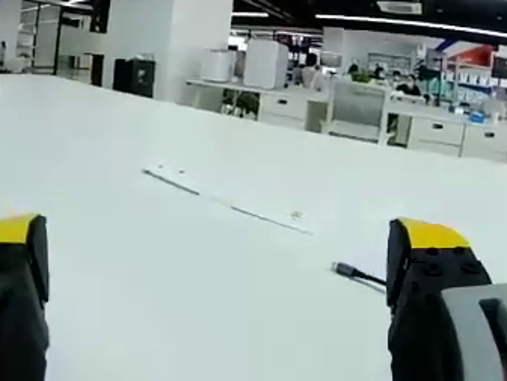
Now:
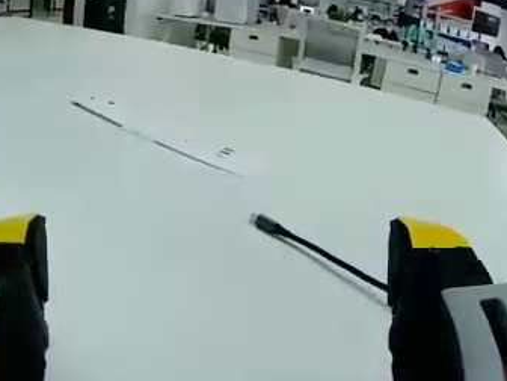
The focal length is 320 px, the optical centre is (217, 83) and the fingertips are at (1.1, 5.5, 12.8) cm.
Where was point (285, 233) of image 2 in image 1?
[361, 275]
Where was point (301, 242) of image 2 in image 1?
[374, 281]
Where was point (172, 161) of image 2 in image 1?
[247, 222]
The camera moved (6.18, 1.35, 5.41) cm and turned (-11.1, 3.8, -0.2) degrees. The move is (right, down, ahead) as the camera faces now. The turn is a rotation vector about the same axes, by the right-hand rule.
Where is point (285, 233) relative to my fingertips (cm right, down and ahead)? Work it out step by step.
Match in image 1: (361, 275)
Lens distortion: too large to triangulate
Depth by eye ~ 22.2 cm
Right of the camera ~ 5.2 cm
Down from the camera ~ 11.5 cm
Offset = (right, down, depth) - fingertips = (5.2, 11.5, 22.2) - (1.1, 5.5, 12.8) = (4.1, 6.0, 9.4) cm
Between the fingers? no
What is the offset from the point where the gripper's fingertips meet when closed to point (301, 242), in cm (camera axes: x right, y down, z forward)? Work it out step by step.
Match in image 1: (374, 281)
Lens distortion: too large to triangulate
Depth by eye ~ 21.2 cm
Right of the camera ~ 6.2 cm
Down from the camera ~ 11.9 cm
Offset = (right, down, depth) - fingertips = (6.2, 11.9, 21.2) - (1.1, 5.5, 12.8) = (5.1, 6.4, 8.4) cm
Between the fingers? no
